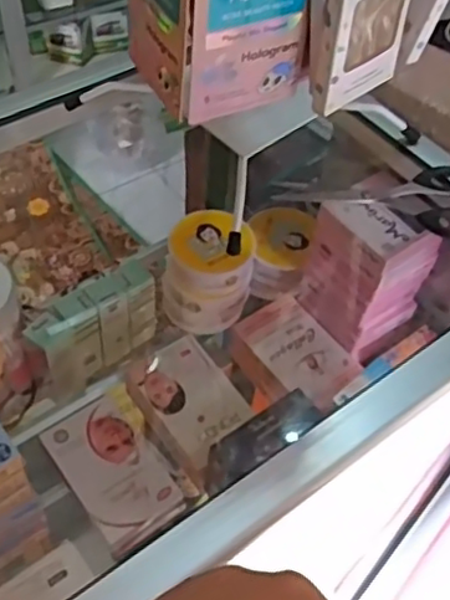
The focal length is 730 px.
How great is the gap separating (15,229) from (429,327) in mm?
1348

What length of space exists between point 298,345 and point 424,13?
31.2cm

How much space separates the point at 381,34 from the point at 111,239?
56.96 inches

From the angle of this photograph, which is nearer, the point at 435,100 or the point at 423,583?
the point at 435,100

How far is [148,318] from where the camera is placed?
68.8 cm

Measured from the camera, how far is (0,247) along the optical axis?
1768 mm

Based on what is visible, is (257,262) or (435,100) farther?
(257,262)

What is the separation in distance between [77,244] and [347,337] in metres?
1.251

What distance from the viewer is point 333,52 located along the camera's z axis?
420mm

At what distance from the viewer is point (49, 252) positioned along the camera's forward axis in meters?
1.798

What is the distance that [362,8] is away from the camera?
41.9 centimetres

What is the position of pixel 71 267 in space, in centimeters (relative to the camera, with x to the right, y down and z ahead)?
(-37.8, -8.0, 179.1)

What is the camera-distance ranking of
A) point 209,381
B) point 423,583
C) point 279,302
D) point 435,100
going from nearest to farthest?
point 435,100
point 209,381
point 279,302
point 423,583

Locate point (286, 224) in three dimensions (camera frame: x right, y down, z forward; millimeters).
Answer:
(62, -77, 743)

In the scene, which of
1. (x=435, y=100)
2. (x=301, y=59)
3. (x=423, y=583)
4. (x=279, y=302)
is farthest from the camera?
(x=423, y=583)

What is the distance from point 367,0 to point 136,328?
0.369 metres

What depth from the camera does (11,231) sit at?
70.95 inches

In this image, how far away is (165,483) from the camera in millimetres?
603

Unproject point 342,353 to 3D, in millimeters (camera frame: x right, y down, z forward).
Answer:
(106, 48, 666)

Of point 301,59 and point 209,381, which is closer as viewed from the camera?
point 301,59

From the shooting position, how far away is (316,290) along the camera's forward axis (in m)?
0.663

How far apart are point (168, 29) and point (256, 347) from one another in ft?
1.080

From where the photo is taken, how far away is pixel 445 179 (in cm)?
55.0
